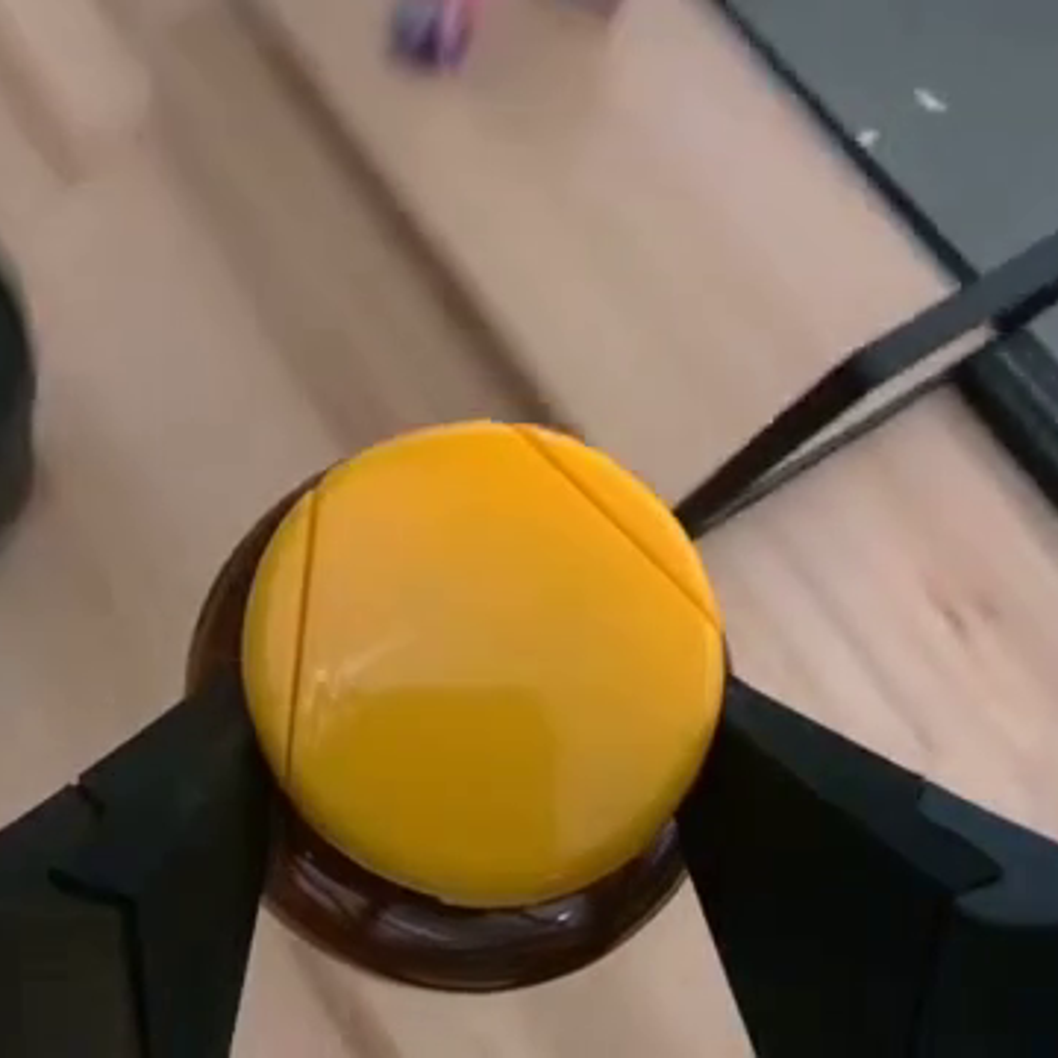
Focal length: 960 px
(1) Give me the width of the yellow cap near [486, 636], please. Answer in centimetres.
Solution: 4.6
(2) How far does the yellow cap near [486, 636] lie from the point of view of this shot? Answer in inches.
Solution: 3.6
